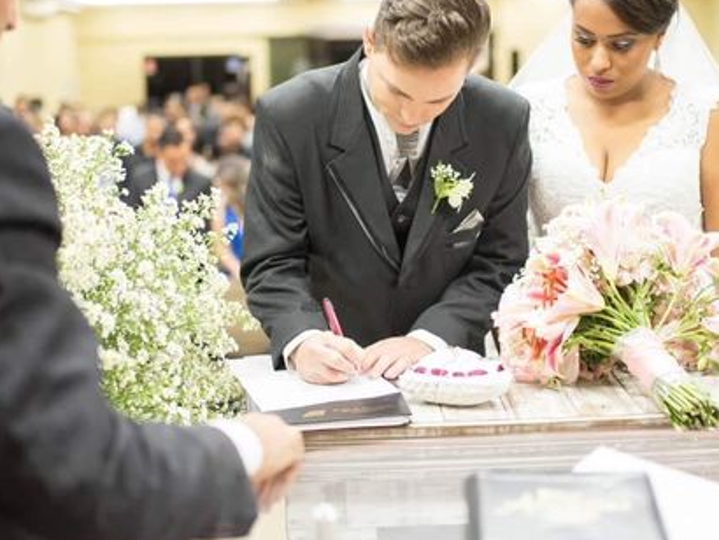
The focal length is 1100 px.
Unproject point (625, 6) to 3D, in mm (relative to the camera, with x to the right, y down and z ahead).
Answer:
(622, -618, 2527)

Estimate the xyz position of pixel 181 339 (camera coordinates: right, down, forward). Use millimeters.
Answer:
(-303, 118, 1888)

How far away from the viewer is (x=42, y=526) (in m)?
1.04

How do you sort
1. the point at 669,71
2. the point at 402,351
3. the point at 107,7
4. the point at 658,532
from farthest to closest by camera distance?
the point at 107,7, the point at 669,71, the point at 402,351, the point at 658,532

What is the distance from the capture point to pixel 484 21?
2.31 m

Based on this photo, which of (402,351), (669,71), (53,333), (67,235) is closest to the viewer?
(53,333)

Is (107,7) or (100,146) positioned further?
(107,7)

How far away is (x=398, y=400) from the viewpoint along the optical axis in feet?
6.01

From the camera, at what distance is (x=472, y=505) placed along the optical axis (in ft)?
4.50

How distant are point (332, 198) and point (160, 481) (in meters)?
1.52

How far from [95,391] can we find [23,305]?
0.11 meters

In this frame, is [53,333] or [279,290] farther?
[279,290]

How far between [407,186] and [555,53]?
0.92 meters

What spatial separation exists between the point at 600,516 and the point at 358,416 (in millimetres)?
560

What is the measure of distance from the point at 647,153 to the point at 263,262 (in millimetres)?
1027

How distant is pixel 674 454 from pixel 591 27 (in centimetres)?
127

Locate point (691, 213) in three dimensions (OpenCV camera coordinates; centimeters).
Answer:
(84, -14, 276)

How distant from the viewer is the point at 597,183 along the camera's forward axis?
108 inches

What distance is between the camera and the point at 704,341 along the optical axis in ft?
6.57

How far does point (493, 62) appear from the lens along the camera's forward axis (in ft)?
90.1

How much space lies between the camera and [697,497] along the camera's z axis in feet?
4.89

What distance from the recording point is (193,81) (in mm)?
27796
